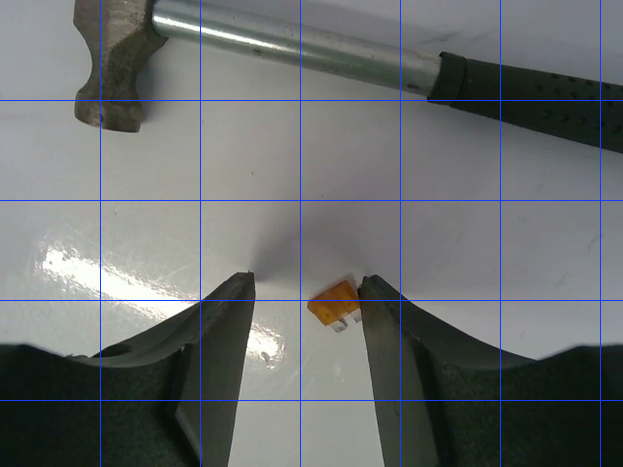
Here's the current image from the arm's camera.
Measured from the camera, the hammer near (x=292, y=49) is 11cm away.
